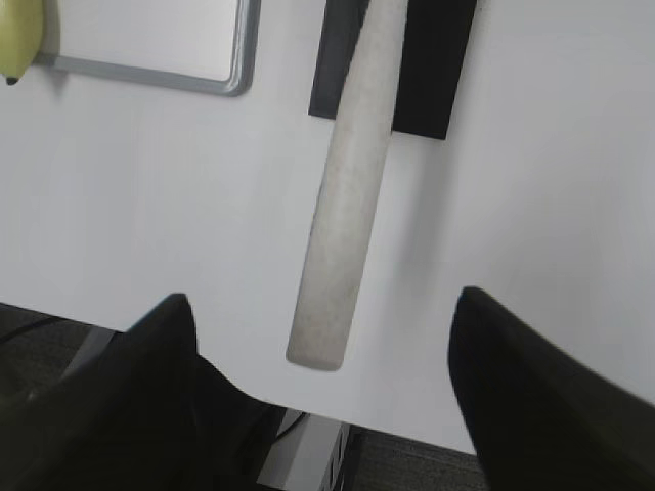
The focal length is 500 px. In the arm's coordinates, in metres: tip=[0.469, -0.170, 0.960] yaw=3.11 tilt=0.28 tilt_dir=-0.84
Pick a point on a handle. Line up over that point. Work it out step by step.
Handle: pixel (342, 234)
Going straight down, the gripper lands at: (341, 290)
Error right in the image ~ -0.001 m
Error up in the image ~ 0.016 m
Image right, in the arm's axes = (cos(yaw), sin(yaw)) = (cos(3.11), sin(3.11)) = (-1.000, 0.032)
Image up, in the arm's axes = (-sin(yaw), cos(yaw)) = (-0.032, -1.000)
Move = error right * image right + error up * image up = -0.001 * (-1.000, 0.032) + 0.016 * (-0.032, -1.000) = (0.000, -0.016) m
Goal = tip + move = (0.469, -0.170) + (0.000, -0.016) = (0.469, -0.186) m
Distance to move = sqrt(0.000**2 + (-0.016)**2) = 0.016 m
Lined up to begin with (within 0.02 m)? 0.016 < 0.02, so yes
